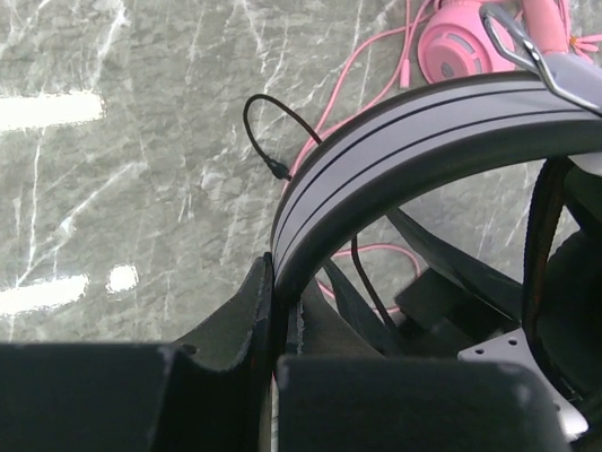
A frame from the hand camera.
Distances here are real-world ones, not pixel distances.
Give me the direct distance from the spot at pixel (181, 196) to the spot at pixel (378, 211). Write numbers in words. three hundred sixty-nine millimetres
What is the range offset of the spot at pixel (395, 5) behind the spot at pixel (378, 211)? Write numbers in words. three hundred eighty-four millimetres
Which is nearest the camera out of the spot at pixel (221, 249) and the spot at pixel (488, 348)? the spot at pixel (488, 348)
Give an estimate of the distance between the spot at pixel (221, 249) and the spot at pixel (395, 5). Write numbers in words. three hundred twenty-eight millimetres
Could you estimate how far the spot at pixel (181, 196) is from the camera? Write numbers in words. four hundred thirty-eight millimetres
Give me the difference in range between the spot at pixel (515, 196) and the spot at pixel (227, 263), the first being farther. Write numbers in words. one hundred twenty-five millimetres
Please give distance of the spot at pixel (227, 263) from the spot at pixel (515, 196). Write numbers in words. three hundred ninety-seven millimetres
